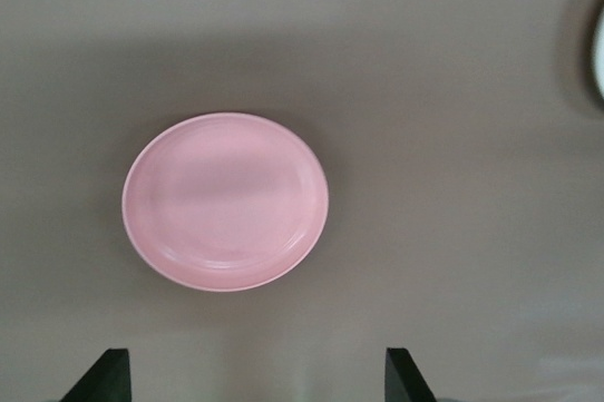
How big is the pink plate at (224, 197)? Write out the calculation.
True span: about 19.6 cm
Edge pixels: (123, 202), (327, 202)
Span in pixels = 327 - 123 = 204 px
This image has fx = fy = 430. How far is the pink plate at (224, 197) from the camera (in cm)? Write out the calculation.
Distance from the camera = focal length * true span / span in pixels = 430 * 19.6 / 204 = 41.3 cm
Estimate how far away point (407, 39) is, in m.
0.393
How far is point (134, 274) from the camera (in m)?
0.463
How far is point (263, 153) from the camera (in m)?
0.421
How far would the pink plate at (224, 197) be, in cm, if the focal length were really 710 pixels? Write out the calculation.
Distance from the camera = focal length * true span / span in pixels = 710 * 19.6 / 204 = 68.2 cm
